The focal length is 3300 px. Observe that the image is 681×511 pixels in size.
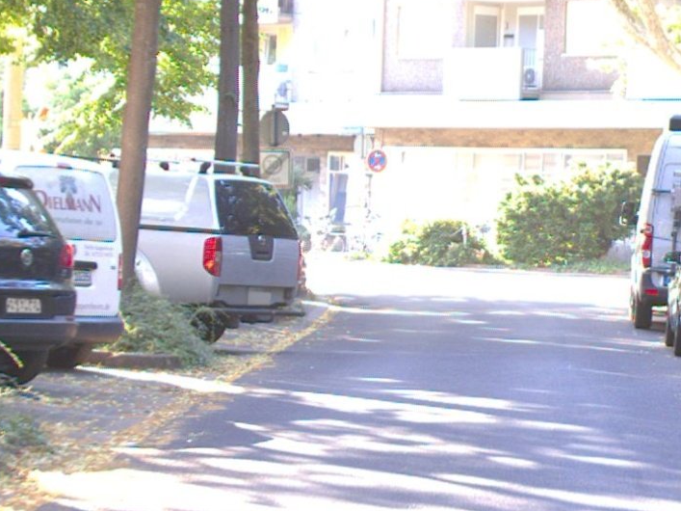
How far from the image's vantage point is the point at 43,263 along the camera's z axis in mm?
24076

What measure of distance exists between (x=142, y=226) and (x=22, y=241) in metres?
3.81

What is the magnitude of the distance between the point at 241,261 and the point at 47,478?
1540cm

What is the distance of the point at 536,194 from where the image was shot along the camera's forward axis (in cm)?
7674

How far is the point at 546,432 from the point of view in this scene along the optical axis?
20.9 m

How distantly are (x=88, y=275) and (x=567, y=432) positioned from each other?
4877 millimetres

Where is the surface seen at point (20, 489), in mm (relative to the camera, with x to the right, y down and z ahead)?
(-1590, 1154, 16505)

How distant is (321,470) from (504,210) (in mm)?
61384

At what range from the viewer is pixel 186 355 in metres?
28.7

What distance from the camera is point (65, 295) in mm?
24183

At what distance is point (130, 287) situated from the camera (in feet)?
90.2

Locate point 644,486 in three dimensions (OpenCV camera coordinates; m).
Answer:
(1.59, 1.20, 17.22)

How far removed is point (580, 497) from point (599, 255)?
58262mm

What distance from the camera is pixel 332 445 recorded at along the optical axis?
1987cm

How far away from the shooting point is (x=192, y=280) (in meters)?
32.7

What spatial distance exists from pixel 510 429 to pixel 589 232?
54.1 meters

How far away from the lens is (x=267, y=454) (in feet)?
62.5

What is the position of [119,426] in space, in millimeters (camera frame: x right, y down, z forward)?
(-1408, 1086, 21182)
